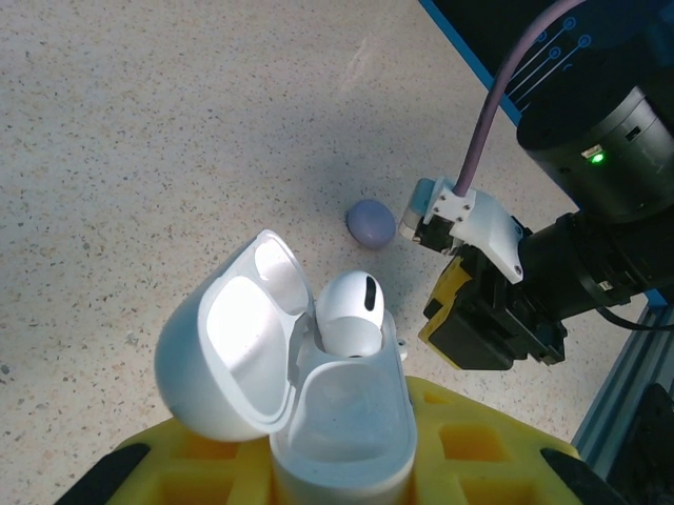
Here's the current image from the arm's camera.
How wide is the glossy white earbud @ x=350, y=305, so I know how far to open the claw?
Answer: 1.4 centimetres.
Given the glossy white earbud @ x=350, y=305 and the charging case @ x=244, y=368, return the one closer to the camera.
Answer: The charging case.
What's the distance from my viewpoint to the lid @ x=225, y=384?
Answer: 5.5 centimetres.
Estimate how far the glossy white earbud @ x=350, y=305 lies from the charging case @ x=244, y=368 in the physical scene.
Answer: 2.8 centimetres.
